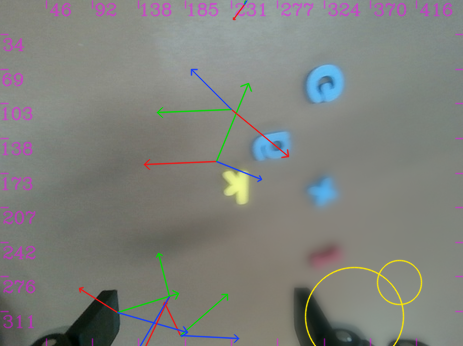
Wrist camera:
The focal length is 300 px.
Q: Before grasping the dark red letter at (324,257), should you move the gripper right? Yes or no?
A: Yes
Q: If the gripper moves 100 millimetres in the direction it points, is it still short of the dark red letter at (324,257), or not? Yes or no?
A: Yes
